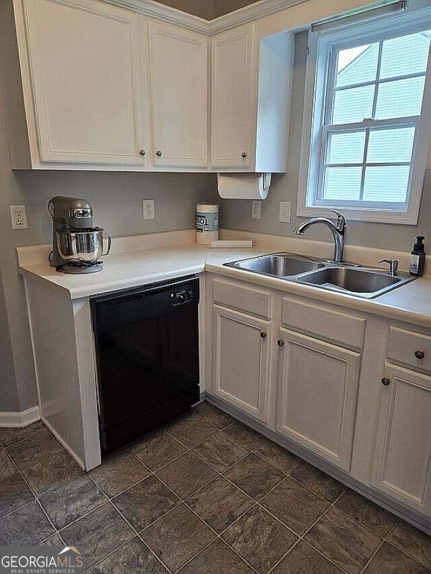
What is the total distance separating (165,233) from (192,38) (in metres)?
1.12

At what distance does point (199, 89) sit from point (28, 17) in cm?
94

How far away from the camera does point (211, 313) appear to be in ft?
7.05

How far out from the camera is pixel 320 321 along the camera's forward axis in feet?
5.35

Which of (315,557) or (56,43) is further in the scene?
(56,43)

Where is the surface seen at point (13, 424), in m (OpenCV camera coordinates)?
(-1.13, 0.77, 2.15)

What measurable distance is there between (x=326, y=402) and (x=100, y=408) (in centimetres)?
102

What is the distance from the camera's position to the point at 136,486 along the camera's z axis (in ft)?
5.67

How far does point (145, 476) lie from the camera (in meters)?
1.79

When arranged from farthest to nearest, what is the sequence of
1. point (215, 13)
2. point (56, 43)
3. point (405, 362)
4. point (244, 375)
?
point (215, 13)
point (244, 375)
point (56, 43)
point (405, 362)

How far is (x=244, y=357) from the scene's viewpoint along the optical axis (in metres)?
2.02

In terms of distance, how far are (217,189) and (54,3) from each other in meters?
1.29

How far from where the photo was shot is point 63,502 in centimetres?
164

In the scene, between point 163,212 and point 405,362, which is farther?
point 163,212

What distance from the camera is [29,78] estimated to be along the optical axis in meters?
1.62

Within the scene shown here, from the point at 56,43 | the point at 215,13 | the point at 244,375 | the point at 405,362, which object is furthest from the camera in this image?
the point at 215,13

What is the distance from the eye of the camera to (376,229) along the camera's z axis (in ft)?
6.59

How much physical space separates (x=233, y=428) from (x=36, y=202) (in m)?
1.59

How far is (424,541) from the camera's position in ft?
4.80

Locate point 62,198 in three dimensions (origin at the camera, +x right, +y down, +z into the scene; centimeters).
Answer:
(-73, -43, 185)

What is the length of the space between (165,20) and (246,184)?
37.4 inches

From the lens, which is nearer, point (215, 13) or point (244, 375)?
point (244, 375)

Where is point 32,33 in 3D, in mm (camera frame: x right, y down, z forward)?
(-752, -1042, 1587)
